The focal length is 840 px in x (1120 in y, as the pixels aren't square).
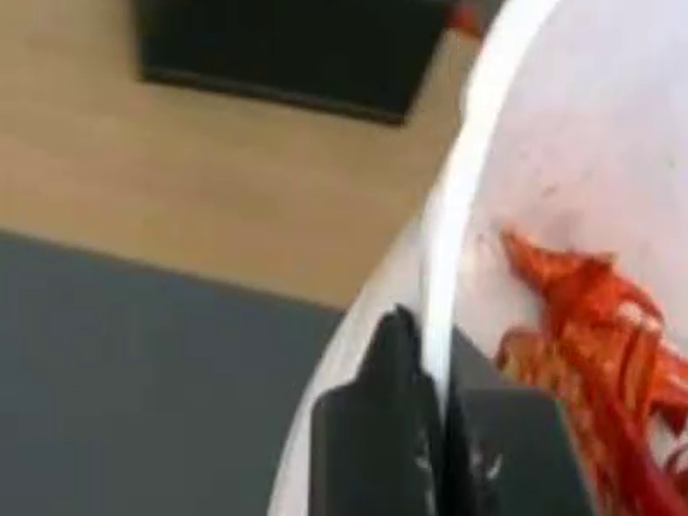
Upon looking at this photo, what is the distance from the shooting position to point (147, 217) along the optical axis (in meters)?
0.491

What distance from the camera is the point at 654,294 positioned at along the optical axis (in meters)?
0.243

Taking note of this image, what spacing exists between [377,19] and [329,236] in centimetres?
11.1

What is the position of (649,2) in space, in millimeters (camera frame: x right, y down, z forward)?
(72, -45, 201)

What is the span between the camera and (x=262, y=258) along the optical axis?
1.673ft

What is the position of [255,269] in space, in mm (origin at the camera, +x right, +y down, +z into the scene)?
(-52, 5, 503)

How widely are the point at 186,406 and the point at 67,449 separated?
0.064 m

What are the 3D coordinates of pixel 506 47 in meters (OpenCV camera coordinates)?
(0.030, -0.029, 0.157)

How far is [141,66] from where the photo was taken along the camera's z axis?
549mm

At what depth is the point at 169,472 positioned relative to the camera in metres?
0.410

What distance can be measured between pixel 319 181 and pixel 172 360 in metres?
0.163

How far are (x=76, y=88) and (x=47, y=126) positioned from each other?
0.035 meters

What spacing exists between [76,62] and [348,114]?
18.6cm

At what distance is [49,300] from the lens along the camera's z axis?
43.5cm

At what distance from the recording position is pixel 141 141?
52.1 cm

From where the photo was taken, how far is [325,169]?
57.6 centimetres

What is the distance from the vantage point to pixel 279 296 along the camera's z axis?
0.500m

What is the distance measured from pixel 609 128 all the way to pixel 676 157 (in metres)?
0.022
